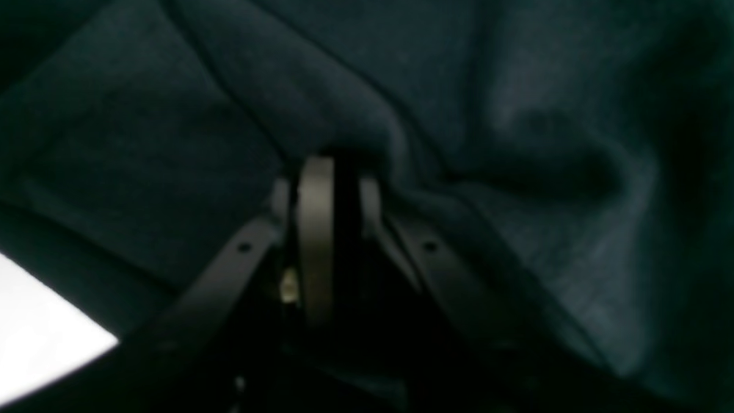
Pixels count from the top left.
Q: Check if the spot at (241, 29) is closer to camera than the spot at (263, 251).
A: No.
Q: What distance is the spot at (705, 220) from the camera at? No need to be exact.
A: 0.10 m.
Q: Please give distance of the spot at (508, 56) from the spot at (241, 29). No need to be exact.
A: 0.07 m.
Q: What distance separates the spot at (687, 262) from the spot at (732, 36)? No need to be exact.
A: 0.05 m.
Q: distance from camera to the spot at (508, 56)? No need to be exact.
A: 0.10 m.
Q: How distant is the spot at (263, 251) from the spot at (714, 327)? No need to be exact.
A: 0.10 m.
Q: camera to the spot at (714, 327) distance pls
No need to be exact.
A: 0.10 m.
